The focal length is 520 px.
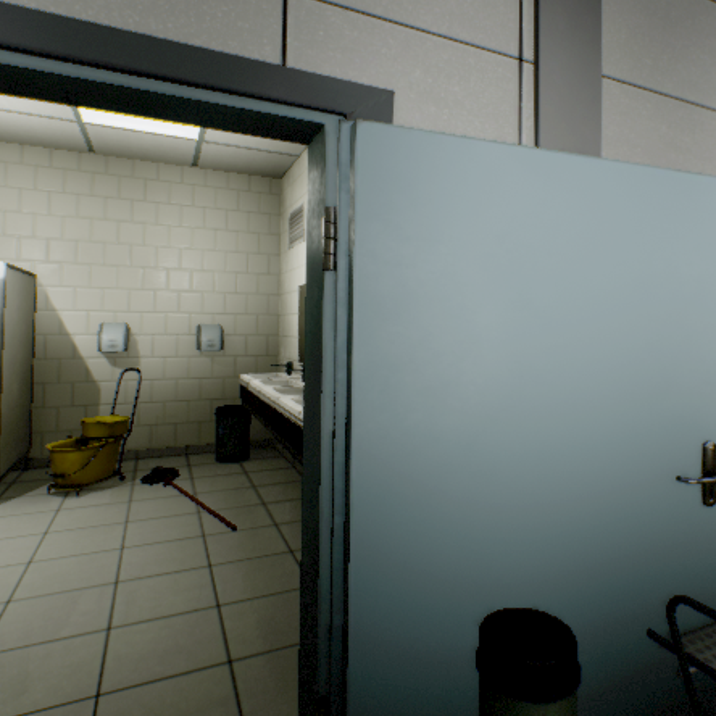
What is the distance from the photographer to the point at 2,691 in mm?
2374

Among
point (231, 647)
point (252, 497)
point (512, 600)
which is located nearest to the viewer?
point (512, 600)

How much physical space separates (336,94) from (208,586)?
2783 millimetres

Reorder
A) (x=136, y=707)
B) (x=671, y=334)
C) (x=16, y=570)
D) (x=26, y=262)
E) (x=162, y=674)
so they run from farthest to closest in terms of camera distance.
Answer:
1. (x=26, y=262)
2. (x=16, y=570)
3. (x=162, y=674)
4. (x=136, y=707)
5. (x=671, y=334)

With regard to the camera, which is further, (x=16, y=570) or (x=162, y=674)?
(x=16, y=570)

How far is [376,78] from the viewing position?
4.87 ft

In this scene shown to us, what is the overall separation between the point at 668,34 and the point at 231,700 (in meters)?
3.22

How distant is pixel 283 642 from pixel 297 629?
0.11m

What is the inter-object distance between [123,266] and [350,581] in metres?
5.34

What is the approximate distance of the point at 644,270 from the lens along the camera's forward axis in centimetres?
166

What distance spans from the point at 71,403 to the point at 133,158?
270 cm

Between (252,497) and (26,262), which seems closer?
(252,497)

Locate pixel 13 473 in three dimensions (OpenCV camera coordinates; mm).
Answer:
(-3334, 1091, 5578)

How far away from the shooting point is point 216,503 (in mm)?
4552

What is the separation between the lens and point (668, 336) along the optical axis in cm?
170

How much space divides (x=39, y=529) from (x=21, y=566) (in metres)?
0.64

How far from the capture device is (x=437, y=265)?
57.5 inches

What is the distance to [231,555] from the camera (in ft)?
11.7

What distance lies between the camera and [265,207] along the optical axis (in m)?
6.32

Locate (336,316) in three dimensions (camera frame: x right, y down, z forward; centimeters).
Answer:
(-5, -12, 146)

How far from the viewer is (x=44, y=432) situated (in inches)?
227

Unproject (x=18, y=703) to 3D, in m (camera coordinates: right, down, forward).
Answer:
(-1.30, 1.32, 2.29)
